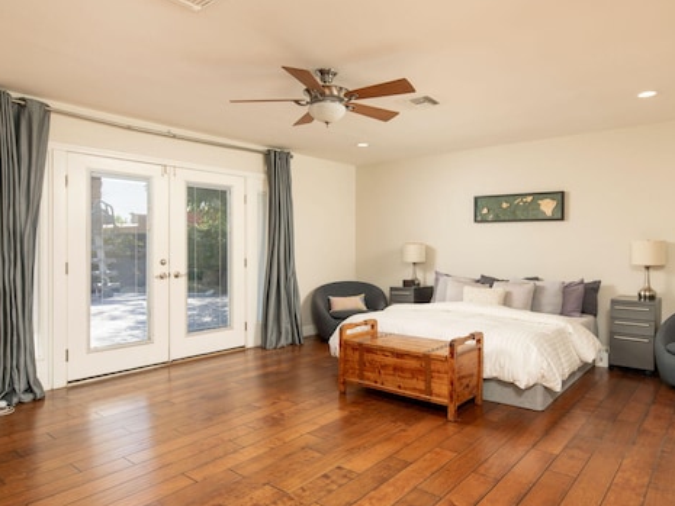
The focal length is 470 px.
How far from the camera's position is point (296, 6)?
252 centimetres

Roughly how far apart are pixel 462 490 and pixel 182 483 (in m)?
1.52

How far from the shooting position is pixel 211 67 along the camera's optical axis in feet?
11.3

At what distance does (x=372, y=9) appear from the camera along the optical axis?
251 centimetres

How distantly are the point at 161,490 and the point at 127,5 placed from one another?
2.60 m

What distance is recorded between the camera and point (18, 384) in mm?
4152

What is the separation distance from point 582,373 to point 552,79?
2879mm

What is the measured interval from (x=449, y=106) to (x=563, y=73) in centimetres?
111

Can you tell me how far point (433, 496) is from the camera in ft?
8.01

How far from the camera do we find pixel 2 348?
411 cm

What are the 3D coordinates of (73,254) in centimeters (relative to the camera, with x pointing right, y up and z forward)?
(-245, 0, 466)

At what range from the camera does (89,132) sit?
4704mm

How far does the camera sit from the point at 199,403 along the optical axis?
4.05m

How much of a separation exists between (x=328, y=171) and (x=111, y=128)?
10.2 ft

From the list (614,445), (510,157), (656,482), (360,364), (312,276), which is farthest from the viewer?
(312,276)

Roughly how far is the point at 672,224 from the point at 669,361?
1.56 meters

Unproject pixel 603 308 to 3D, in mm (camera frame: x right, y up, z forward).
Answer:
(2982, -618, 5037)

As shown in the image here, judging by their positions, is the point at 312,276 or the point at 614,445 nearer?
the point at 614,445

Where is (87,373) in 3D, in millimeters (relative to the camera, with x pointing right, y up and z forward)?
(-2367, -1144, 4801)

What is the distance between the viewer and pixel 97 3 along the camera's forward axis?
2603 mm

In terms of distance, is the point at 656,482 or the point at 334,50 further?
the point at 334,50

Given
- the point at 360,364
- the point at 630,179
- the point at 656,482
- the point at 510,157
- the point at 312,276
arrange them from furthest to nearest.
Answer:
the point at 312,276
the point at 510,157
the point at 630,179
the point at 360,364
the point at 656,482

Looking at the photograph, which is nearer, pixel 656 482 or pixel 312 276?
pixel 656 482
